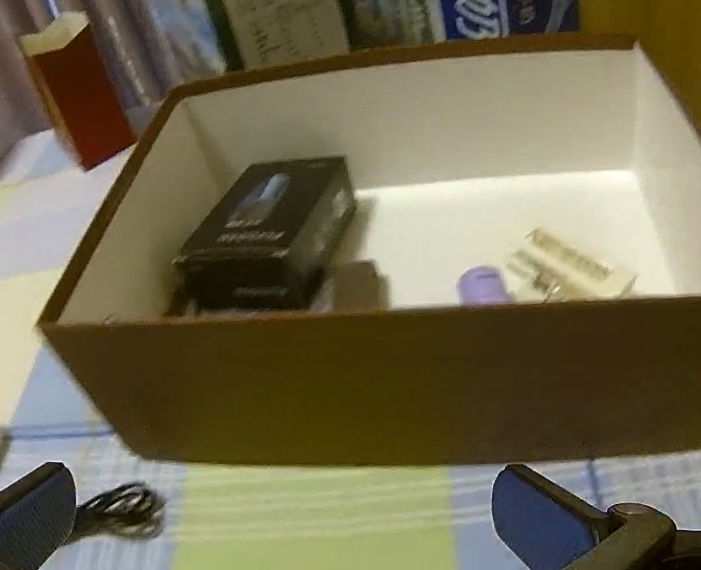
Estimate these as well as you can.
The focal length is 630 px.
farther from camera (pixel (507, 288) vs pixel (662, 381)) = pixel (507, 288)
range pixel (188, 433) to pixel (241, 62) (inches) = 12
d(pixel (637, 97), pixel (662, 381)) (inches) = 10
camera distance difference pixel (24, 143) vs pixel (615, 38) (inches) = 13
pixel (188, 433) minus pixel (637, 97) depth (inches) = -3
